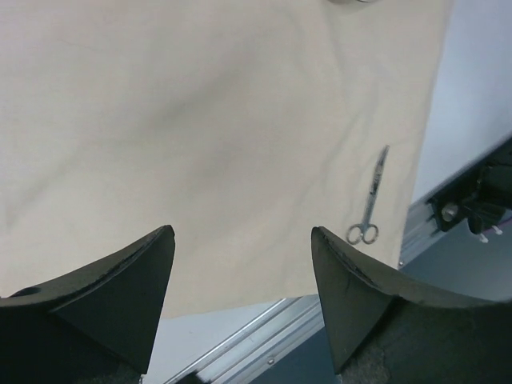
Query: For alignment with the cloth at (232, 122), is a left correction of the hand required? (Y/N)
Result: Y
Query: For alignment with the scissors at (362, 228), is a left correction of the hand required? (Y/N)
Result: N
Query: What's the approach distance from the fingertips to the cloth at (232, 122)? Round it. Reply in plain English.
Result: The axial distance from the jaws to the cloth at (232, 122) is 7 in.
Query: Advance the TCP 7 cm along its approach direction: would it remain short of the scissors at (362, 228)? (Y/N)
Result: Y
